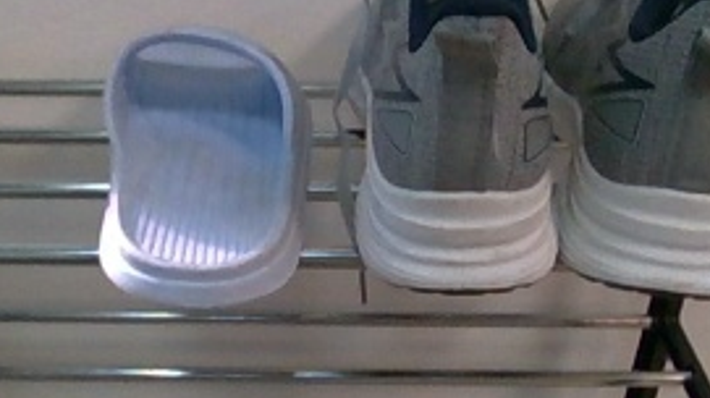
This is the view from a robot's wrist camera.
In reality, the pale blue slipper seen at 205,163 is 0.088 m wide.
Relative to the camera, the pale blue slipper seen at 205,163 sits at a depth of 0.479 m.
